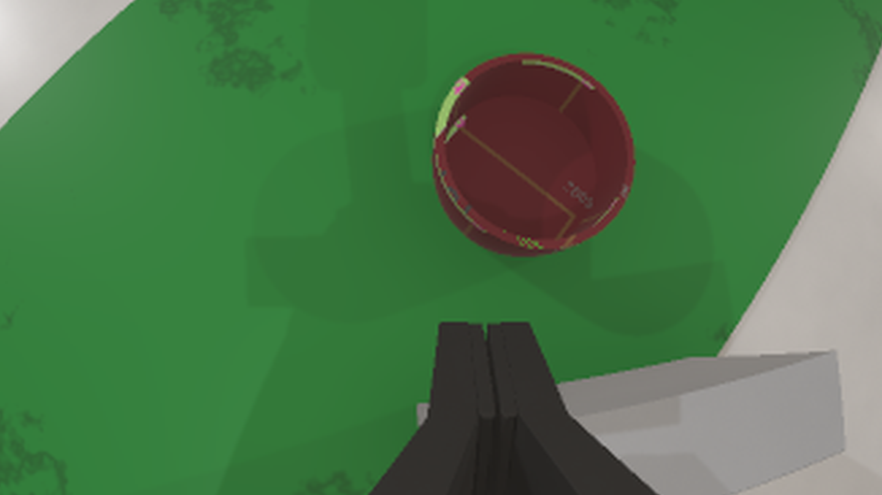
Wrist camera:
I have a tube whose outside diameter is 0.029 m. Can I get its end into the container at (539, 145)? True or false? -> true
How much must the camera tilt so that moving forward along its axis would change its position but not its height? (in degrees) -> 78°
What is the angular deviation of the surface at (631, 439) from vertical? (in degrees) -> 90°
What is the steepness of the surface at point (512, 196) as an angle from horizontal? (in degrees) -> 0°
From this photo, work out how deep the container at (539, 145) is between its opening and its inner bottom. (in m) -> 0.026 m
